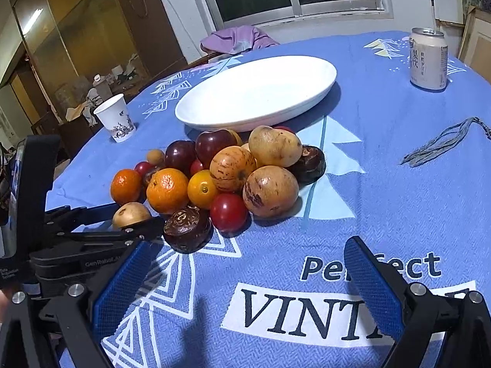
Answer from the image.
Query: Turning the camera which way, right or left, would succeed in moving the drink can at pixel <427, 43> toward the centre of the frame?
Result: right
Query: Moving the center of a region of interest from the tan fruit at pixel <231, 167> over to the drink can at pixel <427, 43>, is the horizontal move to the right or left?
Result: right
